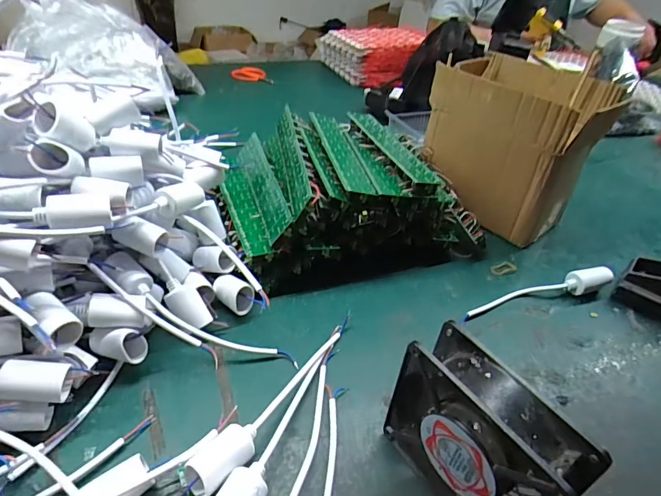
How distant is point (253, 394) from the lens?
37.2cm

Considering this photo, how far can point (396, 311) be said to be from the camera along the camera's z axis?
1.511 feet

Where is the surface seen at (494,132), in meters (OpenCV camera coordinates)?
(0.199, -0.140, 0.523)

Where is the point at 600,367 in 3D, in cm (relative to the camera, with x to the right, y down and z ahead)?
(26.9, 11.9, 42.8)

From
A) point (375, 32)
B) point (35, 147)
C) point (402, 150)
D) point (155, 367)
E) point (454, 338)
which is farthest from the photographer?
point (375, 32)

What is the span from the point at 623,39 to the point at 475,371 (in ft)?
3.27

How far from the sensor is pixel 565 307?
491 mm

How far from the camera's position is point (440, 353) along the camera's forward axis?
0.30 metres

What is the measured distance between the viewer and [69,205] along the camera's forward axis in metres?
0.33

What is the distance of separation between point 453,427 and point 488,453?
0.080 ft

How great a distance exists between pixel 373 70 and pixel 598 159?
52.6 centimetres

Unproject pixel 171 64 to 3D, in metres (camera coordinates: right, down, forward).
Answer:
(-0.320, -0.367, 0.862)

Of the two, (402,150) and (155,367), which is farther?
(402,150)

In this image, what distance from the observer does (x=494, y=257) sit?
0.55 meters

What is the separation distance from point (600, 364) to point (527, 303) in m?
0.09

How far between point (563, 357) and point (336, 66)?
92.1cm

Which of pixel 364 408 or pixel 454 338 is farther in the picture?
pixel 364 408

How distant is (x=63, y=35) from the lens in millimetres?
788

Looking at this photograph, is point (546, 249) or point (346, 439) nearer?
point (346, 439)

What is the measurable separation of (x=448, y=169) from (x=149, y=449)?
1.566 ft

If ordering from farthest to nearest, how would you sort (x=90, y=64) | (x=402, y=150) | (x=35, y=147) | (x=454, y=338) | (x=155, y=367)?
1. (x=90, y=64)
2. (x=402, y=150)
3. (x=155, y=367)
4. (x=35, y=147)
5. (x=454, y=338)

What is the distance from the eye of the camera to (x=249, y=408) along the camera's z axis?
0.36 metres

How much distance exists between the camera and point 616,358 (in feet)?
1.43
